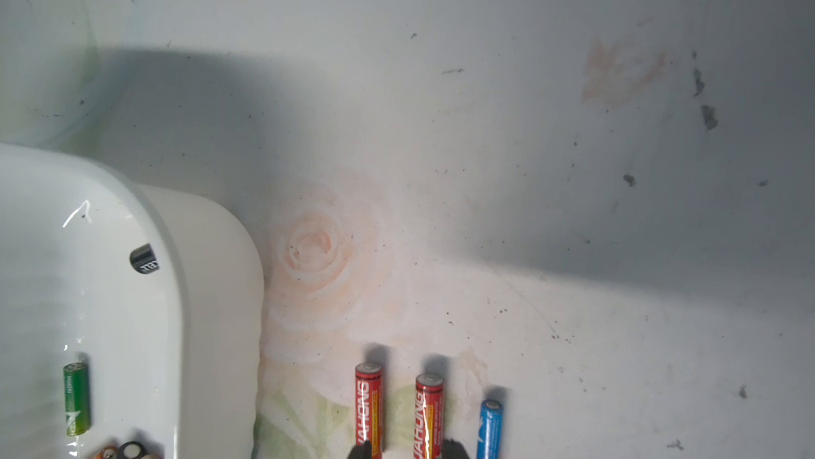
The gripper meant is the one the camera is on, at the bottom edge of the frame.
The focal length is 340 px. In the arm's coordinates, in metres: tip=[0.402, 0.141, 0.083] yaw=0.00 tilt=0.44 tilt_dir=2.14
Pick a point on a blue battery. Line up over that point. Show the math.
Blue battery: pixel (492, 411)
Where the gripper would land: (432, 357)
Gap right in the picture ≈ 0.029 m
Gap up in the picture ≈ -0.018 m
Picture right, in the arm's axes = (cos(yaw), sin(yaw)) = (cos(0.00), sin(0.00)) = (1.000, 0.000)
Picture up, in the arm's axes = (-sin(yaw), cos(yaw)) = (0.000, 1.000)
Move = gap right × picture right + gap up × picture up = 0.029 × (1.000, 0.000) + (-0.018) × (0.000, 1.000) = (0.029, -0.018) m
Target = tip + move = (0.402, 0.141) + (0.029, -0.018) = (0.431, 0.123) m
Length of the move = √(0.029² + (-0.018)²) = 0.034 m
Lined up before the move (within 0.02 m)? 0.034 ≥ 0.02, so no
